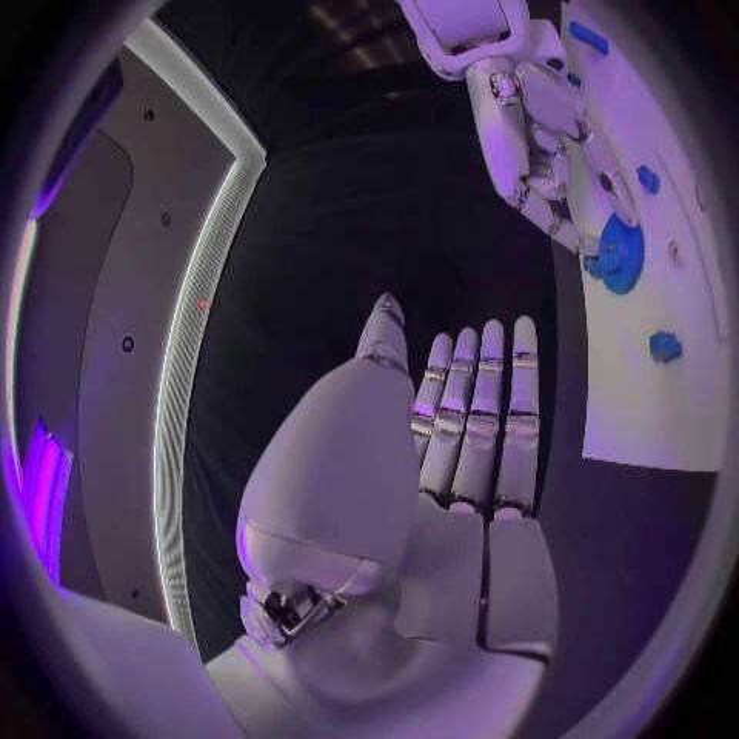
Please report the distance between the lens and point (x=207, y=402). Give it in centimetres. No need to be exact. 91 cm.
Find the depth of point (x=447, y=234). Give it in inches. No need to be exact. 26 in.
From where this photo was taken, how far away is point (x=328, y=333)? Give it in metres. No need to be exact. 0.72 m.
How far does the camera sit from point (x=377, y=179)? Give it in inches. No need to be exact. 31 in.
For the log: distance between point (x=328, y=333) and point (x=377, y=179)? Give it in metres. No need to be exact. 0.62 m.
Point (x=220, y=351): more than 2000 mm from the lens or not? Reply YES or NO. NO.
